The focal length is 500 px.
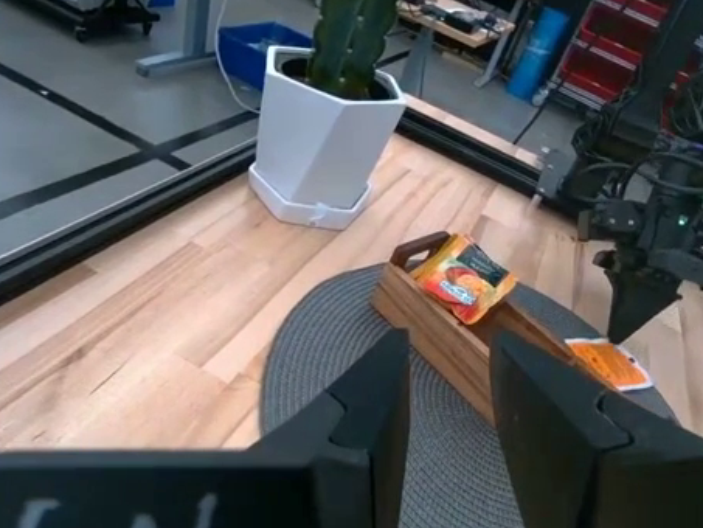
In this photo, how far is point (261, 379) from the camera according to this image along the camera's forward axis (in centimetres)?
36.3

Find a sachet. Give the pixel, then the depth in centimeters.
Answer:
(464, 278), 41.2 centimeters

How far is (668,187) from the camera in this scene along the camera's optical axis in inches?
17.93

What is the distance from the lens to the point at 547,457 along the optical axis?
0.071 m

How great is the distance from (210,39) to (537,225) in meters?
2.787

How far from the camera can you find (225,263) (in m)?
0.448

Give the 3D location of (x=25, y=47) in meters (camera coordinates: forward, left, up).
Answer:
(2.491, 1.499, 1.003)

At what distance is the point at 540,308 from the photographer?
1.677 ft

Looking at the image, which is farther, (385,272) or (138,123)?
(138,123)

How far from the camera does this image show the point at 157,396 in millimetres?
334

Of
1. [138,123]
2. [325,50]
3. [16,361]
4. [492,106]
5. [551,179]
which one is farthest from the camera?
[492,106]

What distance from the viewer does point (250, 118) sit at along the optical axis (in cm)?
256.0

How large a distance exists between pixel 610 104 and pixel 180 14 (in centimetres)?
338.0

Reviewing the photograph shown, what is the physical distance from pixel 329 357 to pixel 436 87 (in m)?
3.684

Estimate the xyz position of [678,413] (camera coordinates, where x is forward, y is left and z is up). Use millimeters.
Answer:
(445, -312, -143)

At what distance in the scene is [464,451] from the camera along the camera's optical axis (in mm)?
354

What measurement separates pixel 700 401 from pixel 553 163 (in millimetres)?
439

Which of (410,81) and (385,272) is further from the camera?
(410,81)
